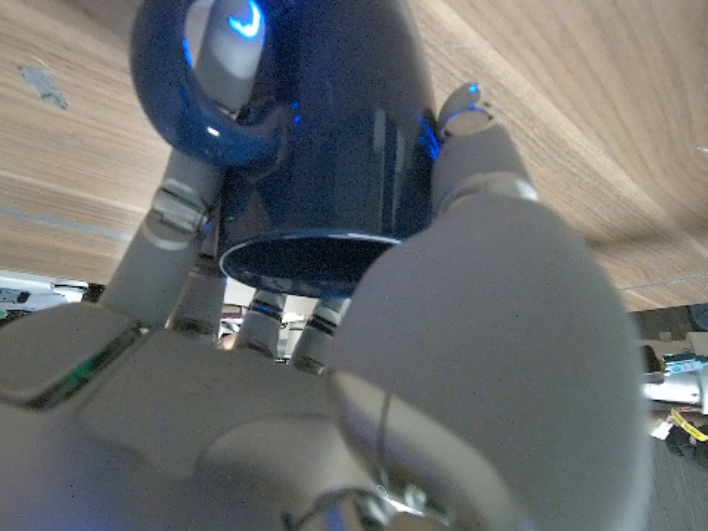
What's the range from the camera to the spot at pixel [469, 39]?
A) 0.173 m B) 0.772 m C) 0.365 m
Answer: A
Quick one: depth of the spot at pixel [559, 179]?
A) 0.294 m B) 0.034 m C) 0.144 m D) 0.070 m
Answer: A
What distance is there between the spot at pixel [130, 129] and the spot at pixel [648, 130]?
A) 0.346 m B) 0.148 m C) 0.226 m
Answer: A
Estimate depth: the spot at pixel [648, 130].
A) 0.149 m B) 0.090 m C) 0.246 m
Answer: C
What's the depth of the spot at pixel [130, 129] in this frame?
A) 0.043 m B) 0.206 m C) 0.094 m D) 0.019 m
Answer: B
